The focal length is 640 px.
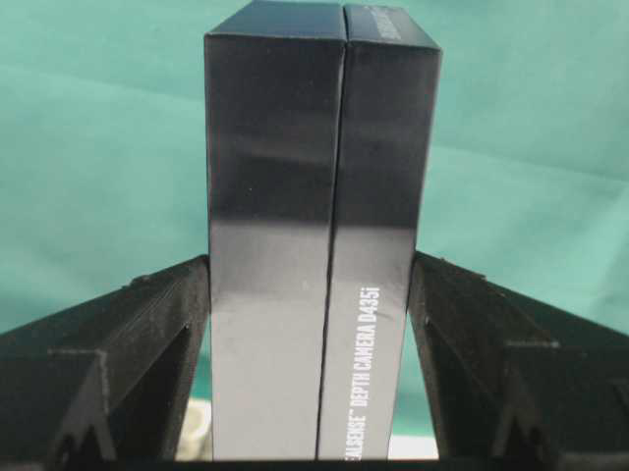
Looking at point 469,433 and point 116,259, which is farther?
point 116,259

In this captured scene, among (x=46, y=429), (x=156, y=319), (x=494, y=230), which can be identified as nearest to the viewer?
(x=46, y=429)

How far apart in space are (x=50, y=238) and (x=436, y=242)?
29.5 centimetres

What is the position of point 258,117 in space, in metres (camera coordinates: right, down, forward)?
(-0.010, -0.025, 0.127)

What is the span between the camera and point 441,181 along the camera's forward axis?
18.11 inches

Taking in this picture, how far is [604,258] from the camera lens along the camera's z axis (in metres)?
0.469

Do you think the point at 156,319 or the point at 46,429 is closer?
the point at 46,429

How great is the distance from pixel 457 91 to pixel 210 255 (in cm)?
34.0

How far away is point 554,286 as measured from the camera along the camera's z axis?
0.479 m

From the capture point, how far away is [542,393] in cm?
8.0

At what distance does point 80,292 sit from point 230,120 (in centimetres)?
41.7

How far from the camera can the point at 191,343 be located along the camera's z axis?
0.440ft

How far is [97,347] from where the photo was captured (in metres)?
0.092

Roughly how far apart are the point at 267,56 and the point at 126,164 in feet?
1.218

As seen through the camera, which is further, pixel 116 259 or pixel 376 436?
pixel 116 259

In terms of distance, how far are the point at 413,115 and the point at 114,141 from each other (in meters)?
0.377

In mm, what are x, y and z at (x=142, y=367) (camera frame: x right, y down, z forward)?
(-28, 20, 105)

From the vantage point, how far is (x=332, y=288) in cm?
15.0

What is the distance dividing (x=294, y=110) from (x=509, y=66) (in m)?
0.349

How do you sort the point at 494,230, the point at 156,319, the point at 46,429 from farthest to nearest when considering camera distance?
the point at 494,230, the point at 156,319, the point at 46,429

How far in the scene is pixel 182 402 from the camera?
0.131 m

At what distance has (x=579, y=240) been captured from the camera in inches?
18.37

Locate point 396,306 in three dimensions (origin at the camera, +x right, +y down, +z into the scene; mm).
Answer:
(21, 15, 153)
